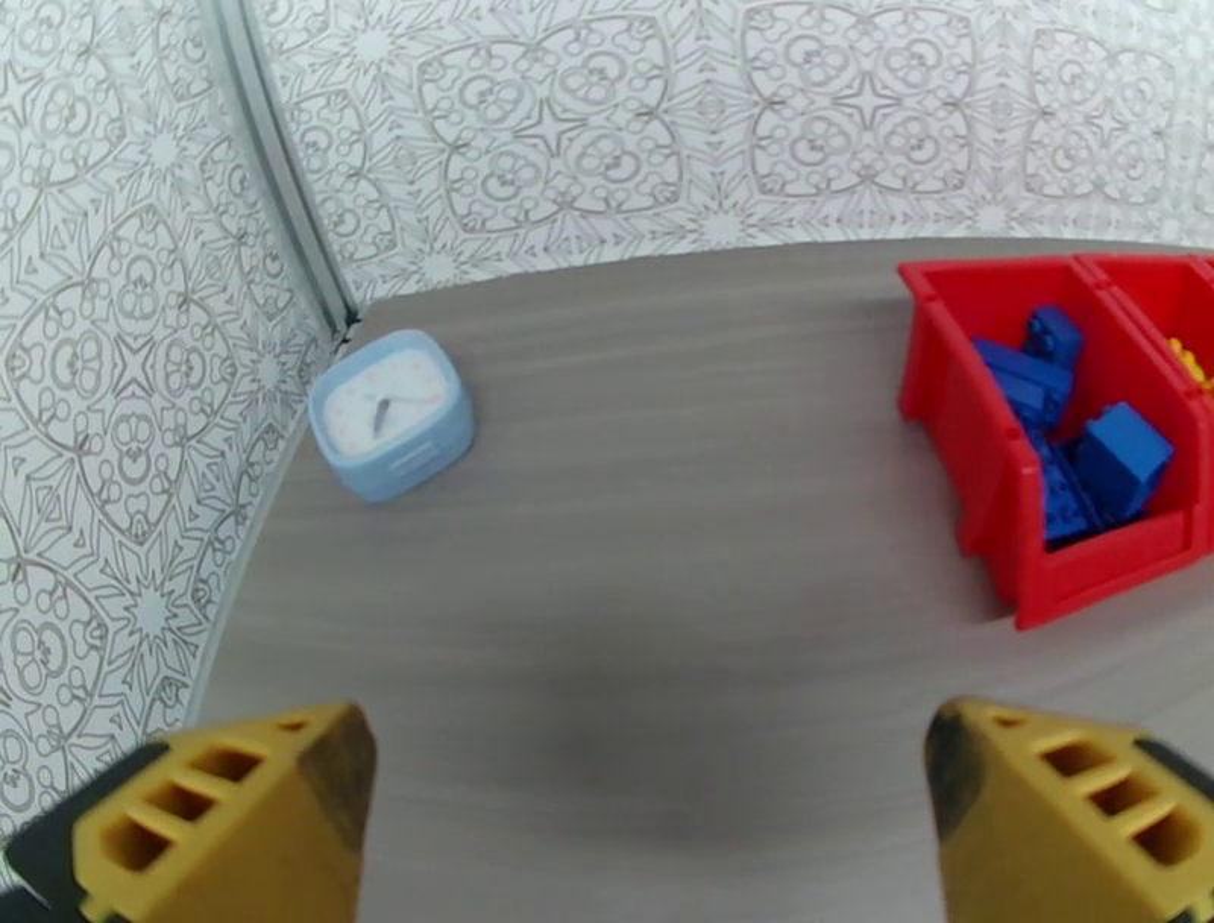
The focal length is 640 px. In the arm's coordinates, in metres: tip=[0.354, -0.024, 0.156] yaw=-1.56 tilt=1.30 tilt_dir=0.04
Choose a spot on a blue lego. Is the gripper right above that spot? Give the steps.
Blue lego: pixel (1123, 456)
Going straight down, the gripper lands at: (690, 870)
Offset right in the image ≈ 0.207 m
Offset up in the image ≈ 0.119 m
Image right, in the arm's axes = (cos(yaw), sin(yaw)) = (cos(-1.56), sin(-1.56)) = (0.011, -1.000)
Image up, in the arm's axes = (-sin(yaw), cos(yaw)) = (1.000, 0.011)
Move = offset right · image right + offset up · image up = 0.207 · (0.011, -1.000) + 0.119 · (1.000, 0.011) = (0.121, -0.206) m
Goal = tip + move = (0.354, -0.024) + (0.121, -0.206) = (0.475, -0.230) m
Distance to move = √(0.121² + (-0.206)²) = 0.239 m
Lined up (within 0.02 m)? 0.239 ≥ 0.02, so no
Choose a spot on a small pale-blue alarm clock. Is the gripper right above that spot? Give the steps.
Small pale-blue alarm clock: pixel (389, 409)
Going straight down, the gripper lands at: (690, 870)
Offset right in the image ≈ -0.155 m
Offset up in the image ≈ 0.234 m
Image right, in the arm's axes = (cos(yaw), sin(yaw)) = (cos(-1.56), sin(-1.56)) = (0.011, -1.000)
Image up, in the arm's axes = (-sin(yaw), cos(yaw)) = (1.000, 0.011)
Move = offset right · image right + offset up · image up = -0.155 · (0.011, -1.000) + 0.234 · (1.000, 0.011) = (0.232, 0.158) m
Goal = tip + move = (0.354, -0.024) + (0.232, 0.158) = (0.586, 0.134) m
Distance to move = √(0.232² + 0.158²) = 0.281 m
Lined up (within 0.02 m)? 0.281 ≥ 0.02, so no
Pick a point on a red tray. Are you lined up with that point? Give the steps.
Red tray: pixel (967, 299)
Going straight down, the gripper lands at: (690, 870)
Offset right in the image ≈ 0.170 m
Offset up in the image ≈ 0.237 m
Image right, in the arm's axes = (cos(yaw), sin(yaw)) = (cos(-1.56), sin(-1.56)) = (0.011, -1.000)
Image up, in the arm's axes = (-sin(yaw), cos(yaw)) = (1.000, 0.011)
Move = offset right · image right + offset up · image up = 0.170 · (0.011, -1.000) + 0.237 · (1.000, 0.011) = (0.239, -0.167) m
Goal = tip + move = (0.354, -0.024) + (0.239, -0.167) = (0.593, -0.191) m
Distance to move = √(0.239² + (-0.167)²) = 0.292 m
Lined up (within 0.02 m)? 0.292 ≥ 0.02, so no
